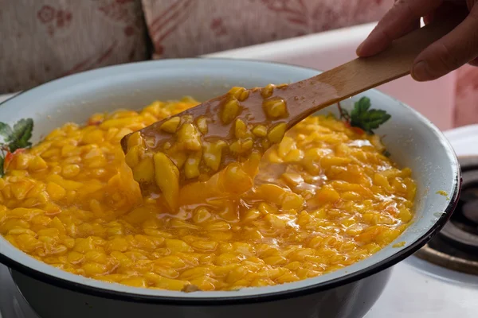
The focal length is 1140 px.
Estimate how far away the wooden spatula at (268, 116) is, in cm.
105.2
